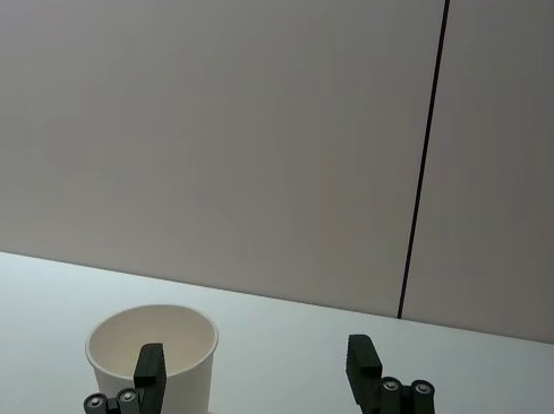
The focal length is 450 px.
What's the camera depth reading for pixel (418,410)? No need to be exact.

130 millimeters

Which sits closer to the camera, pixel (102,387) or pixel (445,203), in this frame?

Pixel (102,387)

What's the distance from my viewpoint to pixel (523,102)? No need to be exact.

431 millimeters

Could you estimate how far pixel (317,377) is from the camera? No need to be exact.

426 millimeters

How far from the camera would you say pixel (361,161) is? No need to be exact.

485 millimeters

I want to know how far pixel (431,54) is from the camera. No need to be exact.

436 millimeters

